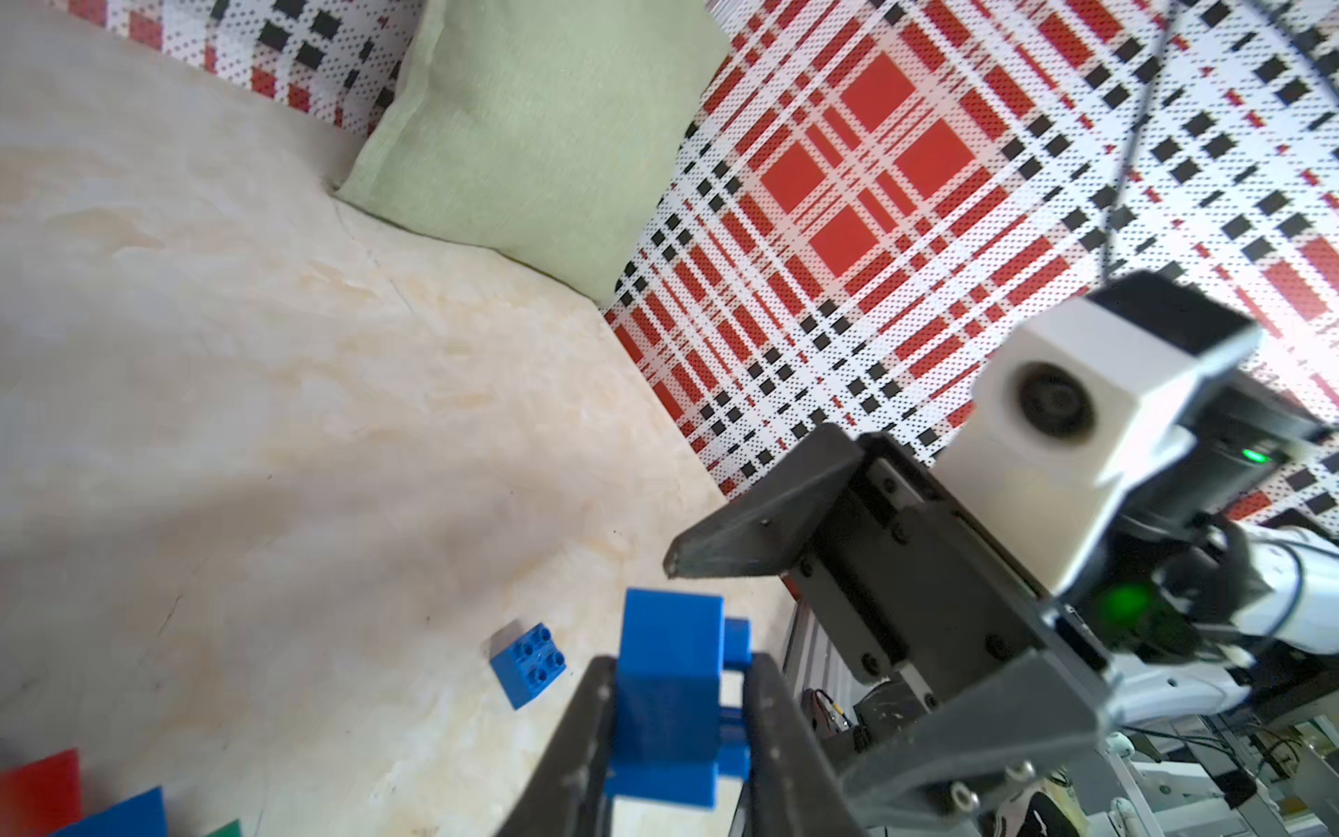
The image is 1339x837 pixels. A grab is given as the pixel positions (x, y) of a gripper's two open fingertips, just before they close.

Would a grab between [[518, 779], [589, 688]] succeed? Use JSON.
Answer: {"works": false, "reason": "misses"}

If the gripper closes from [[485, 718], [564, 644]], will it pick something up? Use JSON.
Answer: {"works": true}

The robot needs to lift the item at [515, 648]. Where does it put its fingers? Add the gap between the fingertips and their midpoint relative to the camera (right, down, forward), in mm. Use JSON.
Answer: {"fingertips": [[502, 627], [547, 709]], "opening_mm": 53, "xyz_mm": [-93, 145, 288]}

